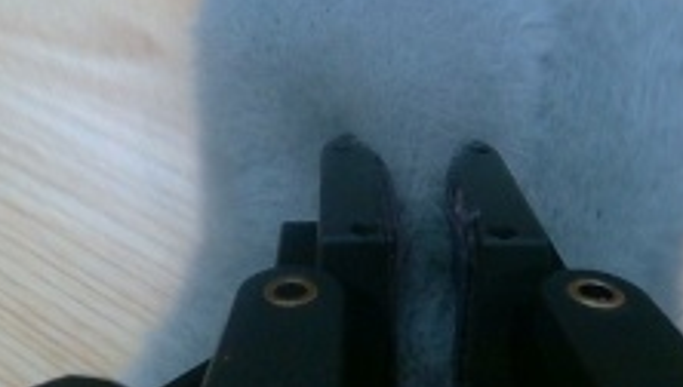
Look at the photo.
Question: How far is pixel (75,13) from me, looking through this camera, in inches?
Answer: ~6.4 inches

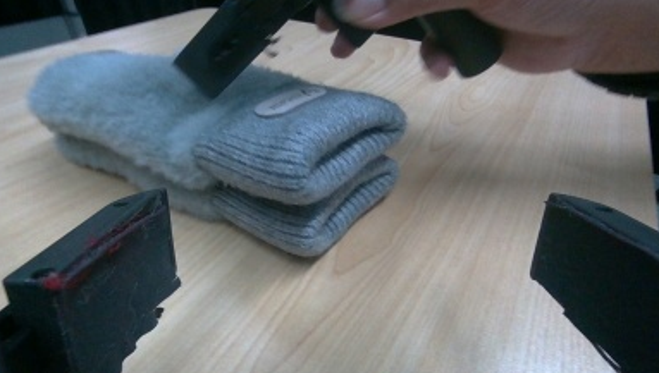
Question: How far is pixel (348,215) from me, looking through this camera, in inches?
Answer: ~7.4 inches

